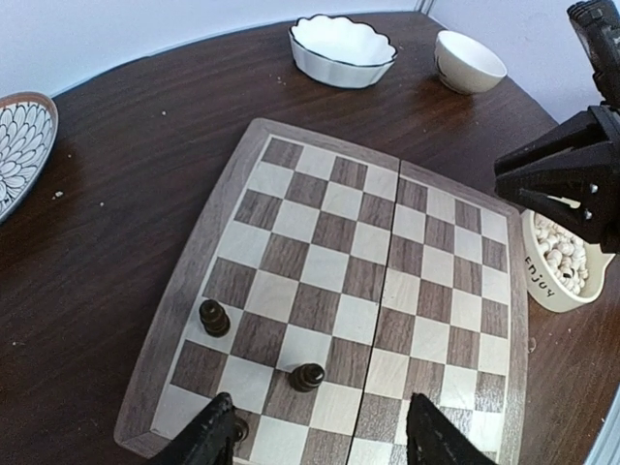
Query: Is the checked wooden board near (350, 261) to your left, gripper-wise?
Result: No.
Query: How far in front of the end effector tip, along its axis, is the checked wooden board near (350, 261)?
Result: 0.145 m.
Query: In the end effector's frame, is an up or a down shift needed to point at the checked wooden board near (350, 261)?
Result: Down.
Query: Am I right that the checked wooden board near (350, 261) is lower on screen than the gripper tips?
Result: No.
